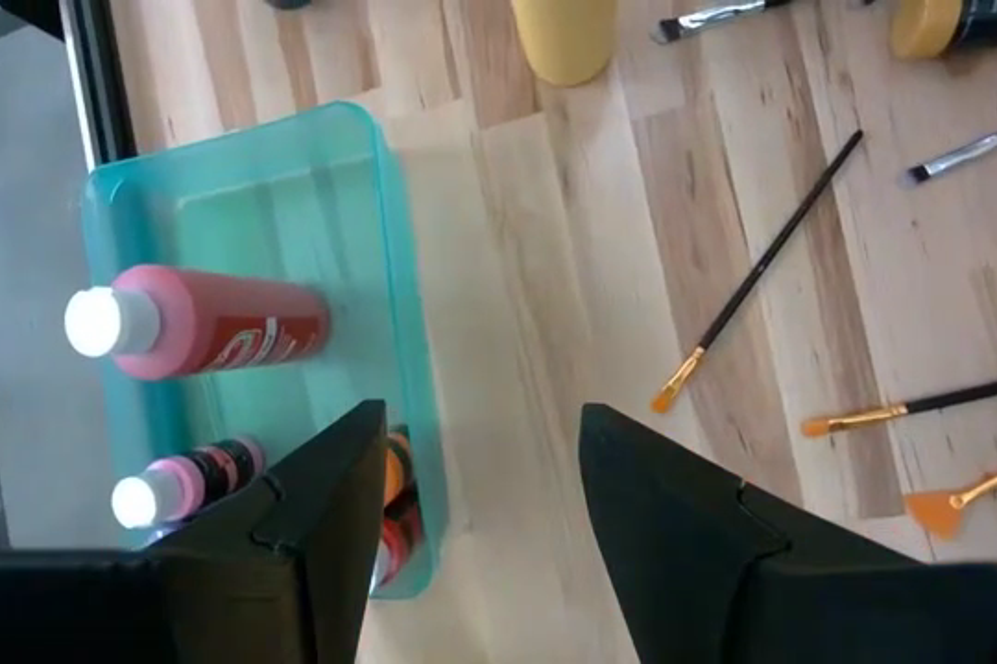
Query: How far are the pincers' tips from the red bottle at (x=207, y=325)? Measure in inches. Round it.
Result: 7 inches
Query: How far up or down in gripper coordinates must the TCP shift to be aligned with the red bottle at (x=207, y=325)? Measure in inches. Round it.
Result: 1 inch down
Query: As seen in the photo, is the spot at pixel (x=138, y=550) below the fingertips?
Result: yes
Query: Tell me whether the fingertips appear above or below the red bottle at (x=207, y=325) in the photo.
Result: below
